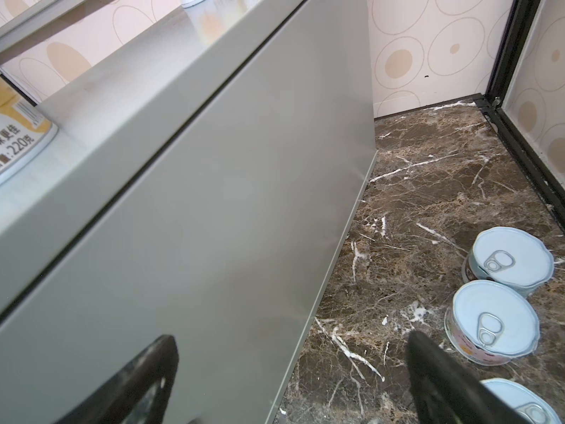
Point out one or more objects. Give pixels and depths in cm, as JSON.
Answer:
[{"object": "floor cans", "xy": [492, 319], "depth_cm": 25.0}]

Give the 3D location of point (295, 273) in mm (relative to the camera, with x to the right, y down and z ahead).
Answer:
(17, 72, 296)

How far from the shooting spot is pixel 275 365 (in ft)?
0.979

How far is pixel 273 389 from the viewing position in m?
0.306

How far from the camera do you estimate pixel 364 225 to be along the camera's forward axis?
0.436m

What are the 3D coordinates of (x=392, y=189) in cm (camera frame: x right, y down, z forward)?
(21.7, -4.1, 45.8)

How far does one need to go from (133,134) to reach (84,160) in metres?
0.023

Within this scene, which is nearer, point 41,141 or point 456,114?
point 41,141

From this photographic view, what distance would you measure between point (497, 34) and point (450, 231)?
41.6 centimetres

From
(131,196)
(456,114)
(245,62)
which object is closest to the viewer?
(131,196)

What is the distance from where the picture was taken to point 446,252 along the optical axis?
359 mm

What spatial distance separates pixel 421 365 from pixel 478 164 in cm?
48.4

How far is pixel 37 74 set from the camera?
25.79 inches

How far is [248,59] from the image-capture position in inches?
6.79

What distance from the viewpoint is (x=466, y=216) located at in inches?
14.95

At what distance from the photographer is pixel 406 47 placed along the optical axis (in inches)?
19.89

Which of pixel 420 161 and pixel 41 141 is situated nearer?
pixel 41 141

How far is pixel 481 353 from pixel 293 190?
26.1 centimetres
